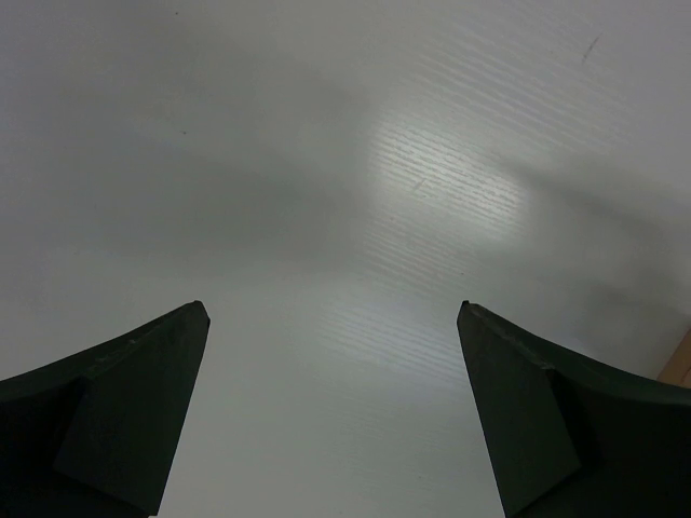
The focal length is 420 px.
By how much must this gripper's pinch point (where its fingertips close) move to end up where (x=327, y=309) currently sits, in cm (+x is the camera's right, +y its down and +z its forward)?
(-0.6, 1.1, 10.5)

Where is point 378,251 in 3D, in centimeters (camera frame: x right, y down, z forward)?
(1.7, -0.4, 24.4)

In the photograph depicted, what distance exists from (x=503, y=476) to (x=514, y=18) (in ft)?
0.667

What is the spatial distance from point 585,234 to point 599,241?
11 mm

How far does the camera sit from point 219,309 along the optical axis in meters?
0.249

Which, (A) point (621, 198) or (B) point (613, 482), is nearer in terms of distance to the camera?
(B) point (613, 482)

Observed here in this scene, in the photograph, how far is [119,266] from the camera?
0.770 ft

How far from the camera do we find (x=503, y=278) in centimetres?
25.7

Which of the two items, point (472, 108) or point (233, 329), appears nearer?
point (472, 108)

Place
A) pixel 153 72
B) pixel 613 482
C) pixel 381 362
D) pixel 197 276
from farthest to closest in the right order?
pixel 381 362 → pixel 197 276 → pixel 153 72 → pixel 613 482

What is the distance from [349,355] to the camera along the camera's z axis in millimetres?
267

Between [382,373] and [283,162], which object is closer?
[283,162]

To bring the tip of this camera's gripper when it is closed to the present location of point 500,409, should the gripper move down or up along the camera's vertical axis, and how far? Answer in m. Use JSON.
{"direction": "down", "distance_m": 0.021}

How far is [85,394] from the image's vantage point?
82 mm

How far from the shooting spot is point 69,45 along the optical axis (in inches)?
7.67

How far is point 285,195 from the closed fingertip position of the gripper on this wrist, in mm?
99

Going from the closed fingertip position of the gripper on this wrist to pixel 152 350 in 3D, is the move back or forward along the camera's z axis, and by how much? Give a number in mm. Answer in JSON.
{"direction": "back", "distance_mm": 39}

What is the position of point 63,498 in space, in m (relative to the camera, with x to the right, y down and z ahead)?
(-0.053, 0.044, 0.077)

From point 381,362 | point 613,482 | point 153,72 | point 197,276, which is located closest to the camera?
point 613,482

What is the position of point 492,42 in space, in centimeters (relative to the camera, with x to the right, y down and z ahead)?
(7.1, -10.8, 20.9)

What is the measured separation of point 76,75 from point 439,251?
20.7 centimetres

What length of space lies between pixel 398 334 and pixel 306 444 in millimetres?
104

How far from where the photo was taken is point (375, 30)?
0.203 metres

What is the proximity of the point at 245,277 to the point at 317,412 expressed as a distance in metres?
0.106

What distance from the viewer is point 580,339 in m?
0.278

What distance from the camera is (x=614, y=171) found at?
238 millimetres

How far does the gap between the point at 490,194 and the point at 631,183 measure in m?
0.083
